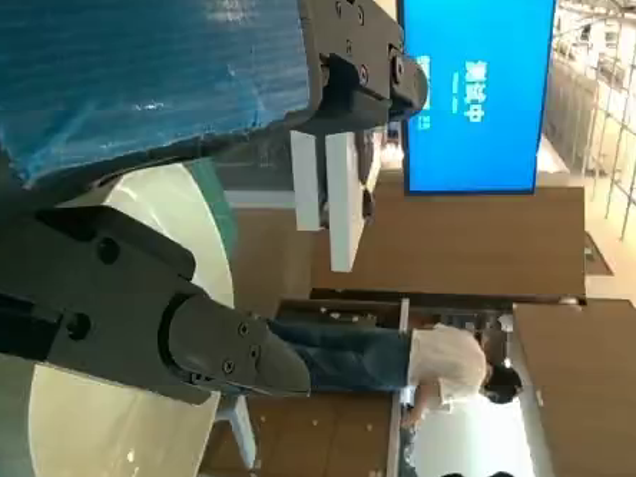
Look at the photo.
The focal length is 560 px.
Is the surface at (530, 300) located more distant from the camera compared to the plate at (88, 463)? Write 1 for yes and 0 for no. 1
